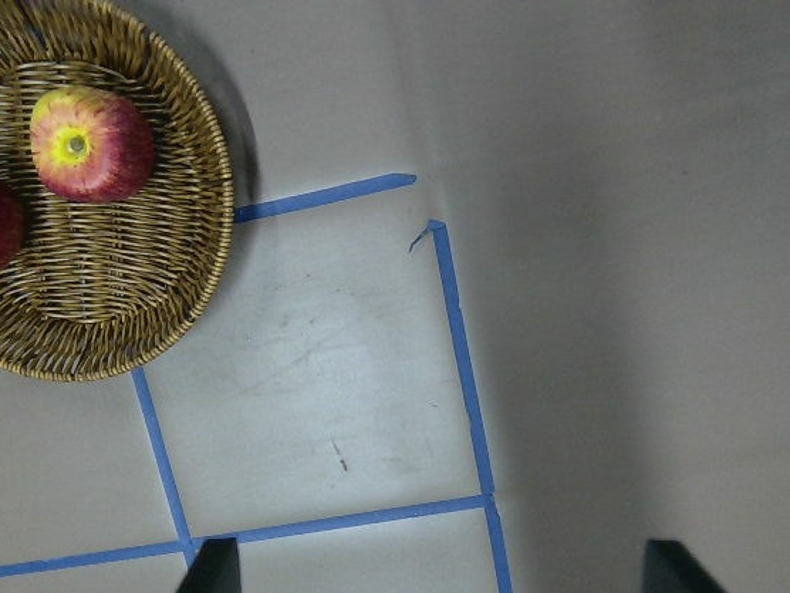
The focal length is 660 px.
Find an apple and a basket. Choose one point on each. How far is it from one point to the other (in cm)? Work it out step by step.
Apple: pixel (93, 142), depth ≈ 38.6 cm
Basket: pixel (108, 280), depth ≈ 46.8 cm
Gap in the image plane ≈ 7.7 cm
Depth gap = 46.8 - 38.6 = 8.2 cm
Straight-line distance = √(gap in the image plane² + depth gap²) = √(7.7² + 8.2²) = 11.2 cm
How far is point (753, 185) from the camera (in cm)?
41.8
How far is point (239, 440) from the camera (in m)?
0.490
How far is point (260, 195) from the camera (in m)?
0.450
